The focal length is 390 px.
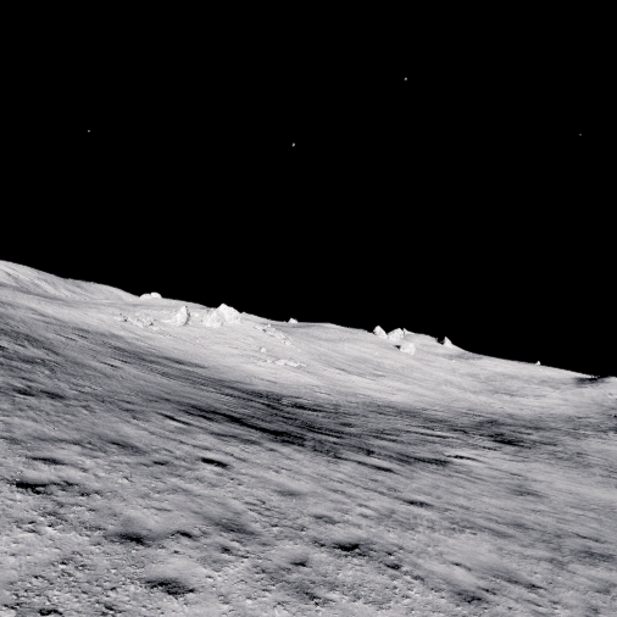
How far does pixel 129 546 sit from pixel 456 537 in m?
7.47

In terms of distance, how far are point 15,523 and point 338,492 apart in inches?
284

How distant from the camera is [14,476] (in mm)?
6528

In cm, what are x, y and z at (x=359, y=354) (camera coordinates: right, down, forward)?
(851, 813, 6702)

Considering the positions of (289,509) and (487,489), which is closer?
(289,509)

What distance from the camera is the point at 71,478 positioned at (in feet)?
23.0

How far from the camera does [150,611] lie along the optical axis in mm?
4513

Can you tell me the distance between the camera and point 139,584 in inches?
193

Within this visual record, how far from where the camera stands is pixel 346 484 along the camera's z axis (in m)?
11.0

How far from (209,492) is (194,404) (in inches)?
328

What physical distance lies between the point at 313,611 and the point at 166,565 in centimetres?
220

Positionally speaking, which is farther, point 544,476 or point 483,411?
point 483,411

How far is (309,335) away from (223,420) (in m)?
57.7

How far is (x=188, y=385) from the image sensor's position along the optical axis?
20228 mm

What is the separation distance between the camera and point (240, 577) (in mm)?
5622

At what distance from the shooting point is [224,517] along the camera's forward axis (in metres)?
7.21

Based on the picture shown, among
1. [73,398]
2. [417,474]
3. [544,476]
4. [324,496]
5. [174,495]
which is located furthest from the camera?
[544,476]

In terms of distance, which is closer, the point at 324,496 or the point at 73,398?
the point at 324,496

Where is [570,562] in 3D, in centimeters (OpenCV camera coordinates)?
(631, 620, 948)

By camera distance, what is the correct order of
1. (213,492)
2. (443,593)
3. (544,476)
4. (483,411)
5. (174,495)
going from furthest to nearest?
1. (483,411)
2. (544,476)
3. (213,492)
4. (174,495)
5. (443,593)

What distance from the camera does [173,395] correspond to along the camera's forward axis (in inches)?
649

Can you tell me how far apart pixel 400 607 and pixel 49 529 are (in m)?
5.43

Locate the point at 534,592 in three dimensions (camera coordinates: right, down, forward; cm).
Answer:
(439, 556, 758)
